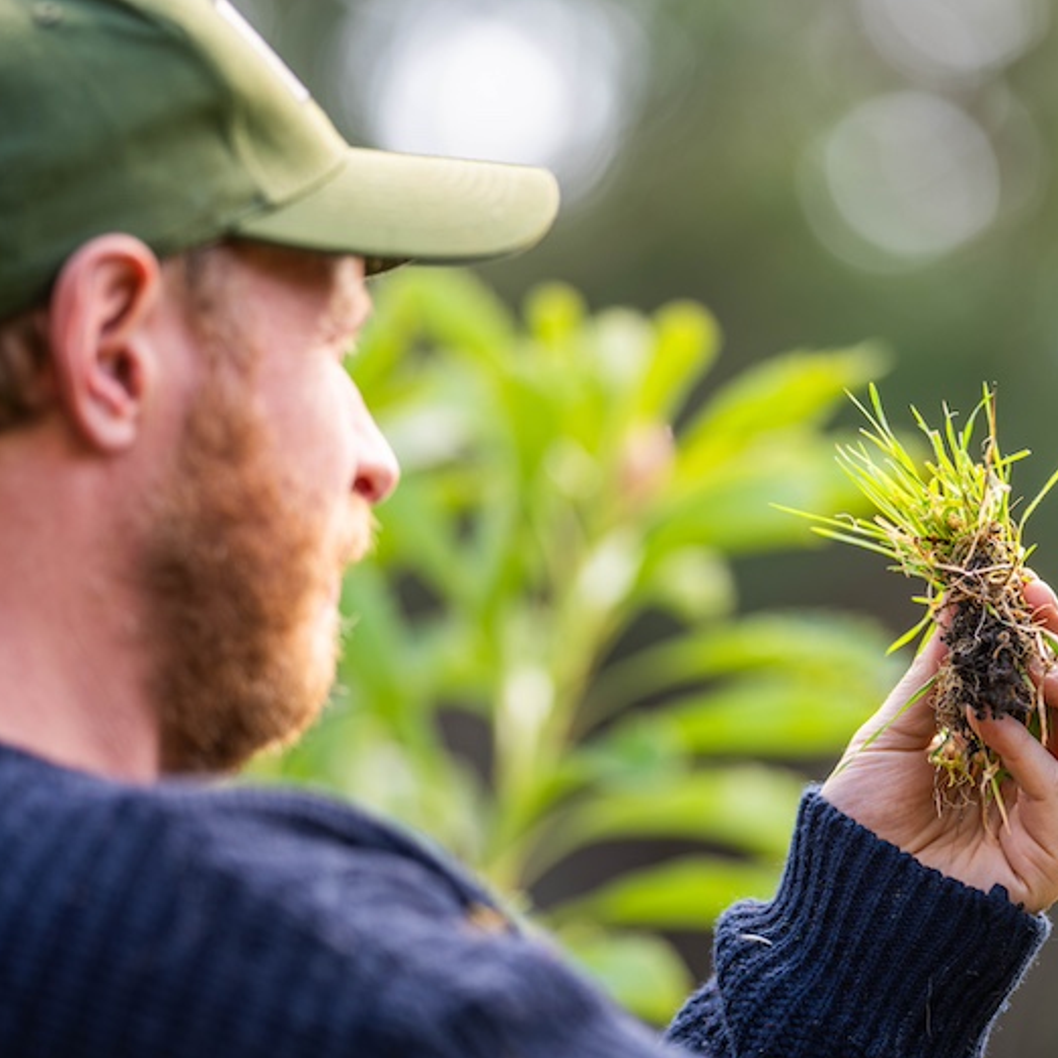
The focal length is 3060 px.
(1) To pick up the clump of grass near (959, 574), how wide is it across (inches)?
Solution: about 2.8in
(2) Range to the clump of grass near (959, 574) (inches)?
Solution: about 41.2in
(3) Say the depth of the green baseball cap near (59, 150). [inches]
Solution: about 35.1in
